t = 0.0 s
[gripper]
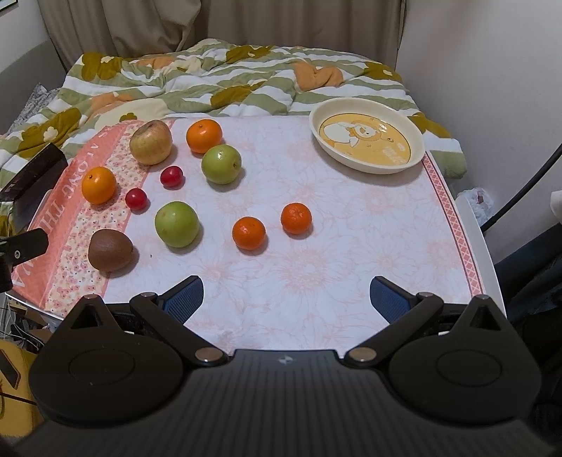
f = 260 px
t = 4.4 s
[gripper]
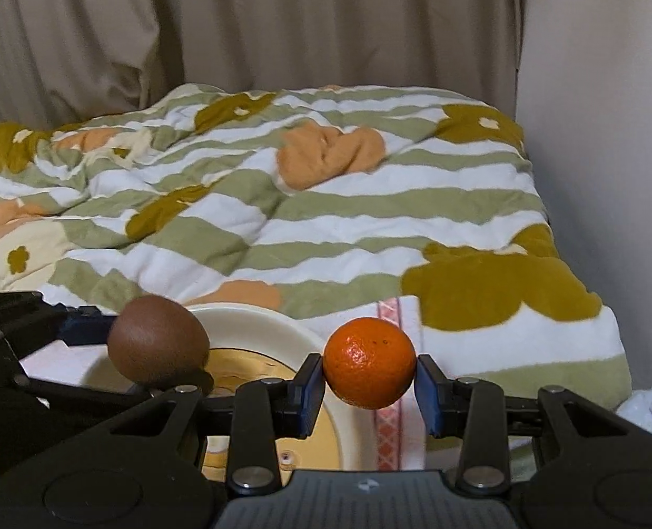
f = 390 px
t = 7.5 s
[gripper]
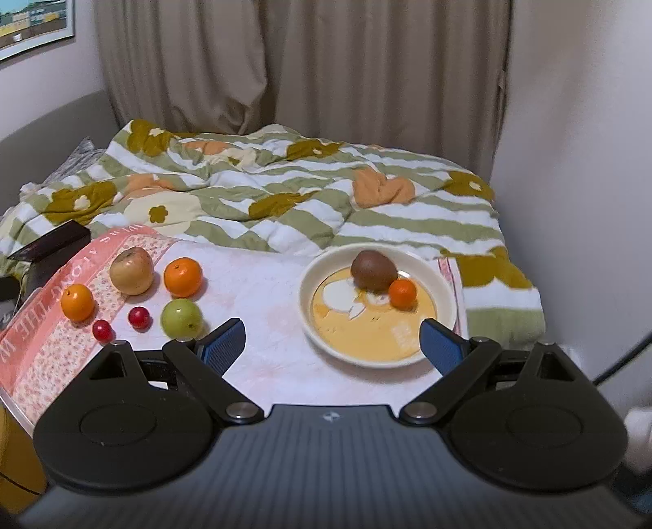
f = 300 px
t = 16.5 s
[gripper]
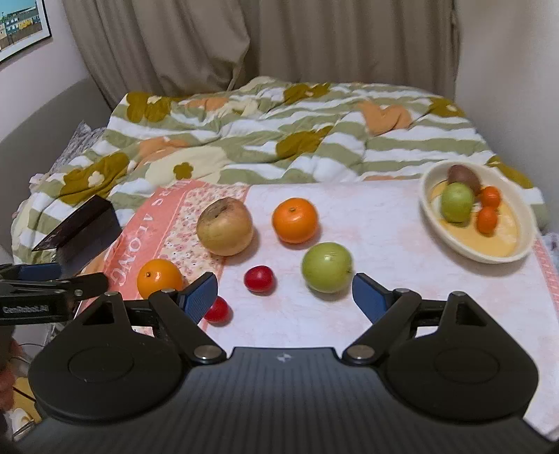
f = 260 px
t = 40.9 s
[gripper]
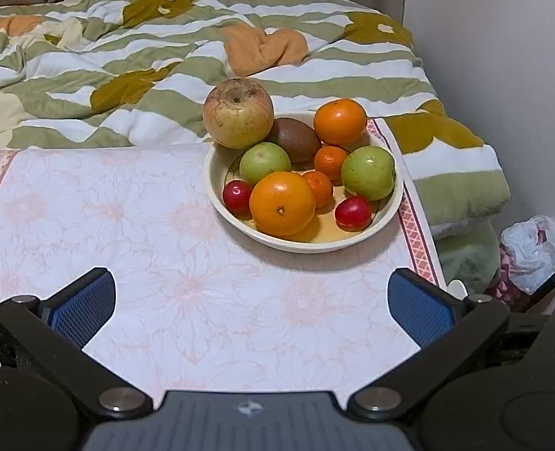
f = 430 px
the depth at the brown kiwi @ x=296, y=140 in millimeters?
454mm
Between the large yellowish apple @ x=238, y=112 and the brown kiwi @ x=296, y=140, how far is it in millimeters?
76mm
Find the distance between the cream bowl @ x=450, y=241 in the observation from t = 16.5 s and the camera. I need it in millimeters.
259mm
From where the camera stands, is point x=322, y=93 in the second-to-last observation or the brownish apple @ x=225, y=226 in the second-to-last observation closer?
The brownish apple @ x=225, y=226 in the second-to-last observation
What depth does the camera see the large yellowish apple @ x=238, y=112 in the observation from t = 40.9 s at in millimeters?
409mm
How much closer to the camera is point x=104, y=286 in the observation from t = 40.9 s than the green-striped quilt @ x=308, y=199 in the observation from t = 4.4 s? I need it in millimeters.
593mm
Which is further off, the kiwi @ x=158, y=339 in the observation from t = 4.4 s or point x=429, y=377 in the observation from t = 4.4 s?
The kiwi @ x=158, y=339 in the observation from t = 4.4 s
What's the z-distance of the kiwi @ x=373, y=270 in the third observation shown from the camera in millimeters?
392mm
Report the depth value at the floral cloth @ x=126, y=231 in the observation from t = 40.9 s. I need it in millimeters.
411mm
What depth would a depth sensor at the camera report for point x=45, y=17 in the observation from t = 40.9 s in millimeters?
1048mm
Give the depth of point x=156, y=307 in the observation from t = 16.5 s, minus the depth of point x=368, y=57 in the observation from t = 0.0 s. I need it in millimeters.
-1261mm
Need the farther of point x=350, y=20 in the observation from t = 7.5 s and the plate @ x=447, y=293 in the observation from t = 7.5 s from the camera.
Point x=350, y=20 in the observation from t = 7.5 s
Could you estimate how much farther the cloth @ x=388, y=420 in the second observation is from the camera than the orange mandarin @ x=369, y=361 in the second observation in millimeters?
85mm
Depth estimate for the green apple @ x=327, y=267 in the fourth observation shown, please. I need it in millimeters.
250mm
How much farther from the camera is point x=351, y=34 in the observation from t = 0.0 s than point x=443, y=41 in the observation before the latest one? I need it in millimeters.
317mm
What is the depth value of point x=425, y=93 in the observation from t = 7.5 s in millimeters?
1231mm
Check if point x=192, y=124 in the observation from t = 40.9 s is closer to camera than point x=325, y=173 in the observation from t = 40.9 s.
No
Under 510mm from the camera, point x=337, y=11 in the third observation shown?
No
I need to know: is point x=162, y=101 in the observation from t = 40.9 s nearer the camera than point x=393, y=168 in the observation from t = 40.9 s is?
No
